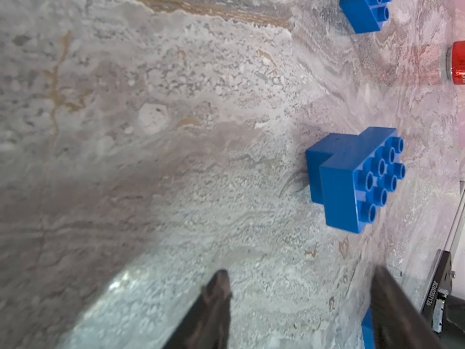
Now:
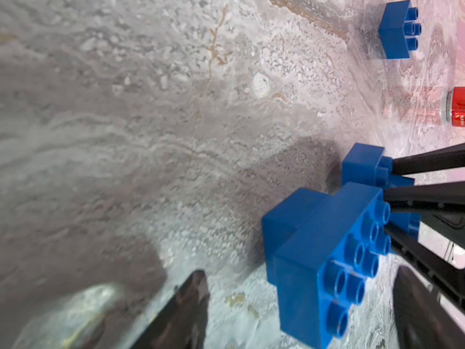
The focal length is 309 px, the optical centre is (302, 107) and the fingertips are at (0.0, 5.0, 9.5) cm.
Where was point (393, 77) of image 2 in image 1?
[367, 52]
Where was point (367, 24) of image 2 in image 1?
[320, 0]
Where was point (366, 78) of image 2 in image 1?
[327, 64]
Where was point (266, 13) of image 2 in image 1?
[145, 26]
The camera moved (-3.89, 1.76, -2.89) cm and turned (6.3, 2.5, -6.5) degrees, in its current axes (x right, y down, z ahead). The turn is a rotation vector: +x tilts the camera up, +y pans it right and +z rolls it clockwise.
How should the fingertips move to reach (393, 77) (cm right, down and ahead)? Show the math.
Match in image 1: (367, 52)
Lens distortion: small
With the camera's turn undone = (367, 52) rotated by (-6.3, -2.5, 6.5) degrees = (356, 94)
Parallax in x = 356 - 393 = -37 px
Pixels from centre = 356 - 302 = 54 px
Depth = (focal length * move right - pixels from centre * move ahead) / parallax = (309 * (-3.89) - 54 * (-2.89)) / (-37) = (-1202.01 - (-156.06)) / (-37) = -1045.95 / (-37) = 28.3 cm
Right of the camera = (x - centre x) * depth / focal length = (393 - 302) * 28.3 / 309 = 8.3 cm
Down from the camera = (y - centre y) * depth / focal length = (77 - 107) * 28.3 / 309 = -2.7 cm
From the fingertips = (right, down, depth) - fingertips = (8.3, -2.7, 28.3) - (0.0, 5.0, 9.5) = (8.3, -7.7, 18.8) cm
Is that point where the fingertips would close? no
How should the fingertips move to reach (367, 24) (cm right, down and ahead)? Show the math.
Match in image 1: (320, 0)
Lens distortion: small
With the camera's turn undone = (320, 0) rotated by (-6.3, -2.5, 6.5) degrees = (316, 39)
Parallax in x = 316 - 367 = -51 px
Pixels from centre = 316 - 302 = 14 px
Depth = (focal length * move right - pixels from centre * move ahead) / parallax = (309 * (-3.89) - 14 * (-2.89)) / (-51) = (-1202.01 - (-40.46)) / (-51) = -1161.55 / (-51) = 22.8 cm
Right of the camera ≈ 4.8 cm
Down from the camera ≈ -5.7 cm
From the fingertips = (right, down, depth) - fingertips = (4.8, -5.7, 22.8) - (0.0, 5.0, 9.5) = (4.8, -10.7, 13.3) cm
Is that point where the fingertips would close? no
